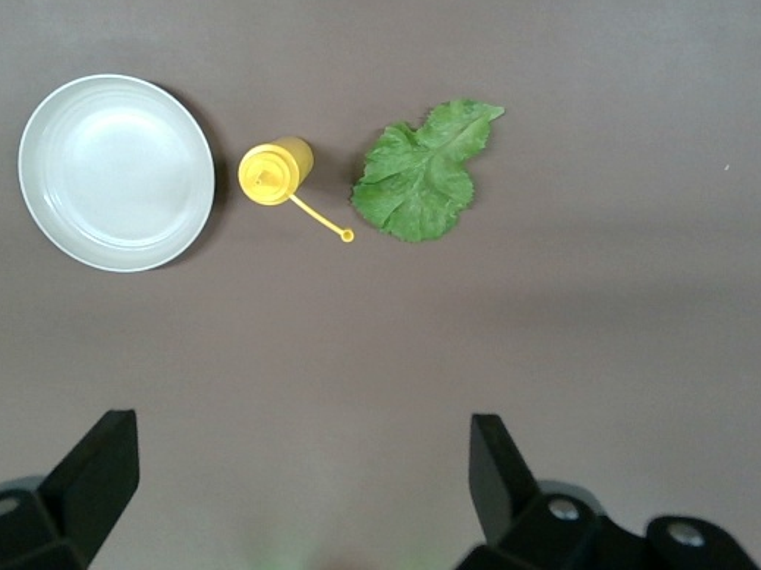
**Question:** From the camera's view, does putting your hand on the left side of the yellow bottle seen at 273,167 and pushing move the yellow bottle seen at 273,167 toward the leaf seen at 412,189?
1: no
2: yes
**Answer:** 2

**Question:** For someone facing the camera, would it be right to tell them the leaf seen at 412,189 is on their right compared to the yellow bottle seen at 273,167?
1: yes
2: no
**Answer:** 2

